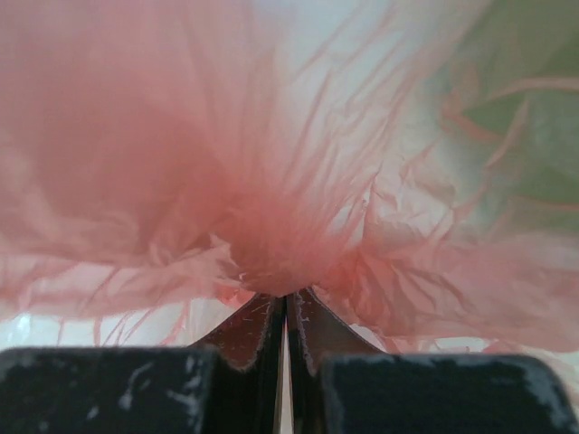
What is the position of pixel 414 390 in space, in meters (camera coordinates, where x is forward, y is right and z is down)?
(0.031, 0.010, 0.014)

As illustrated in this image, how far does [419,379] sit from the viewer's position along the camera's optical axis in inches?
1.26

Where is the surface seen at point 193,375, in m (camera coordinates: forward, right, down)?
(0.033, -0.008, 0.013)

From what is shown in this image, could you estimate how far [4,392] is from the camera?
0.104ft

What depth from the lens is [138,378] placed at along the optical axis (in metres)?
0.032

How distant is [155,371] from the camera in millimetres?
33

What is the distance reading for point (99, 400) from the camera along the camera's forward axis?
0.031 meters

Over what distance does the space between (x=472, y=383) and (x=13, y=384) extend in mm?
38

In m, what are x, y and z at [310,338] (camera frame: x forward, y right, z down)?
(0.081, 0.004, 0.025)

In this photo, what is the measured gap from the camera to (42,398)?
0.031 meters

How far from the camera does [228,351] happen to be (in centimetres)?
7.3

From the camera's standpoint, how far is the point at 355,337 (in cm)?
8.2

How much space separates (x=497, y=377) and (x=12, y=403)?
39 mm

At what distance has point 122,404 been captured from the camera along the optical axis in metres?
0.031

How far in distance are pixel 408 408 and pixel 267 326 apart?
60mm
